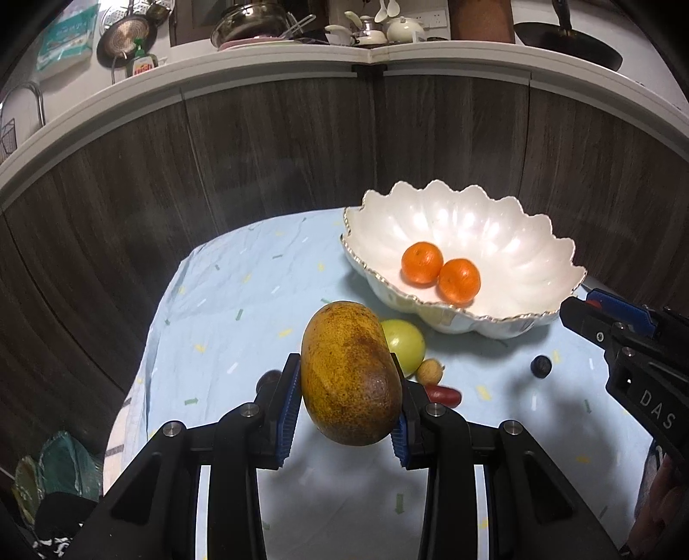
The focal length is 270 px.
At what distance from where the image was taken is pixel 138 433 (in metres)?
0.163

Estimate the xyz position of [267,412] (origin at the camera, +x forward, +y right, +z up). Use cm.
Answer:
(7.5, -2.3, -3.8)

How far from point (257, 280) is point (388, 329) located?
19.6cm

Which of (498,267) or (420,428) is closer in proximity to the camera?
(420,428)

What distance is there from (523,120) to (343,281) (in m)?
0.437

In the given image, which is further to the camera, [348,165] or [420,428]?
[348,165]

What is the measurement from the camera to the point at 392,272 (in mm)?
303

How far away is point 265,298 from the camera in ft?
0.980

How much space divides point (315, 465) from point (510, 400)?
166mm

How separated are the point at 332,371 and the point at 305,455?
0.416 feet

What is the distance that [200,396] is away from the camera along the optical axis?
202 mm

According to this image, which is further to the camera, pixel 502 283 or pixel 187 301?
pixel 187 301

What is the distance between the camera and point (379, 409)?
75 millimetres

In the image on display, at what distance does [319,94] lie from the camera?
453mm

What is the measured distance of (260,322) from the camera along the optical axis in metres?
0.270

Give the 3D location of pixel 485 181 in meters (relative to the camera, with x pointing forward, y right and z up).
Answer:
(0.449, 0.296, 0.227)

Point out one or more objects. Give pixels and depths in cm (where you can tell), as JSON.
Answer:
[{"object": "pale blue cloth", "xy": [241, 302], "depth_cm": 29.5}, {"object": "dark plum", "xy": [266, 378]}, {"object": "dark round fruit", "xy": [541, 366], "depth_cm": 18.4}, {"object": "small red oblong fruit", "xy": [442, 393], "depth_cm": 18.0}]

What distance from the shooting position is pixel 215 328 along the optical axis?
26.4cm
